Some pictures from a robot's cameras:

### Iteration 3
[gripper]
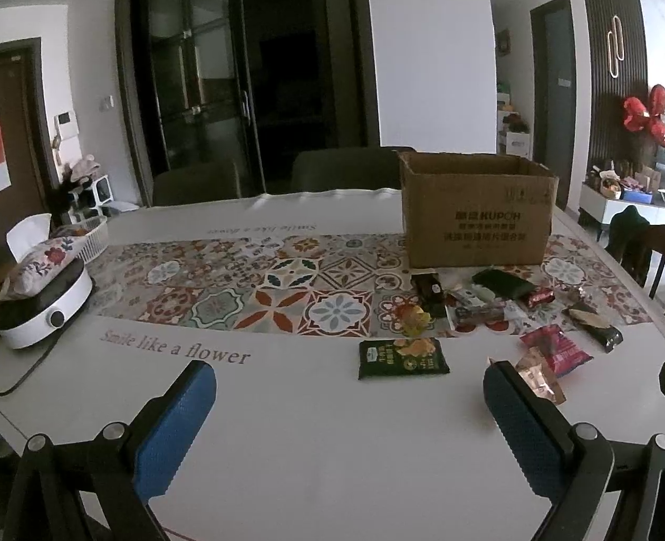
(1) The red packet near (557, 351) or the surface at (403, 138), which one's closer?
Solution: red packet near (557, 351)

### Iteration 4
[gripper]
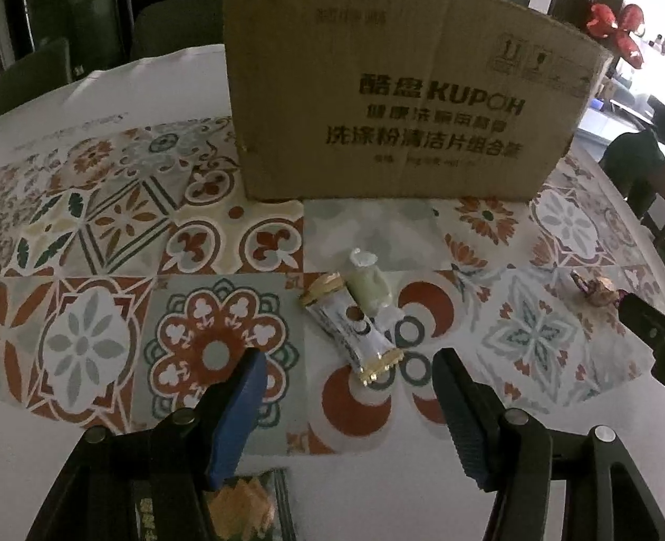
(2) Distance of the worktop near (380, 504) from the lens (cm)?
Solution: 11.6
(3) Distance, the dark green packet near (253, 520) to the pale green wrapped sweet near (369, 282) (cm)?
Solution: 13.1
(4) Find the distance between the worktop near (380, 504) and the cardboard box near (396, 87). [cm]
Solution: 20.2

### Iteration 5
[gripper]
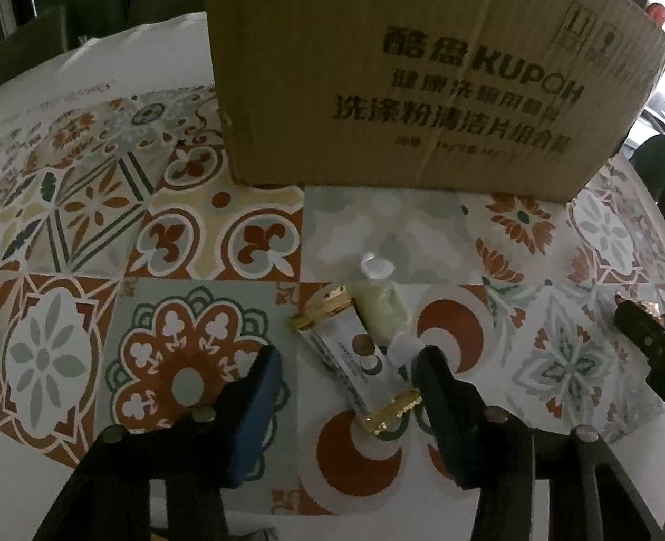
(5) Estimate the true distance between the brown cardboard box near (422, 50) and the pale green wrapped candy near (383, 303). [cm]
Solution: 10.5
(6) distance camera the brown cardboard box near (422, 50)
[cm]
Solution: 10.1

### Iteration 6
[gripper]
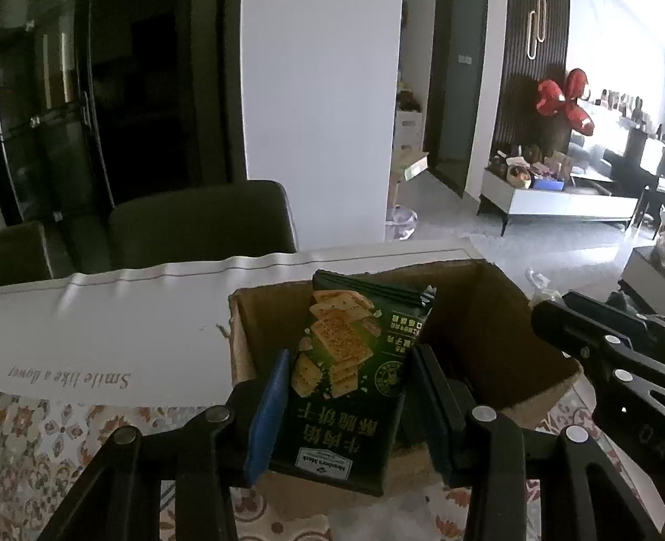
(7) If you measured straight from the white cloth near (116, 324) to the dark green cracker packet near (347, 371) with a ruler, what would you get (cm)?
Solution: 45.8
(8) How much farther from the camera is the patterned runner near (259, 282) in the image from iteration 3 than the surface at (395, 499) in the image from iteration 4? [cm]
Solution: 39.1
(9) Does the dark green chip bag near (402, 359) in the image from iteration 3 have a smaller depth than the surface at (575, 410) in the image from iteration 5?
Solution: No
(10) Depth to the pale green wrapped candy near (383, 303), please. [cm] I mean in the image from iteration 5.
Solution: 13.3
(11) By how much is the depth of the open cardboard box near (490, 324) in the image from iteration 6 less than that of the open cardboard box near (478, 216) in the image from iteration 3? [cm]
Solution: 14.1
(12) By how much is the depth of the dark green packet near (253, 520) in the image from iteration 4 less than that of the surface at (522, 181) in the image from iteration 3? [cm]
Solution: 28.7
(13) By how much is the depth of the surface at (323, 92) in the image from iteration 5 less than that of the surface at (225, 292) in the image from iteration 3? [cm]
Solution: 37.3
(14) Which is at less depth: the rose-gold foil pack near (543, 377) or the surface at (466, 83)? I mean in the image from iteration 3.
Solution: rose-gold foil pack near (543, 377)
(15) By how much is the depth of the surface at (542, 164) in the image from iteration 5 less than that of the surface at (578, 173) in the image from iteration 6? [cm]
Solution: 206.2
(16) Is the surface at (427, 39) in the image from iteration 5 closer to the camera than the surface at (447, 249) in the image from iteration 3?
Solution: Yes
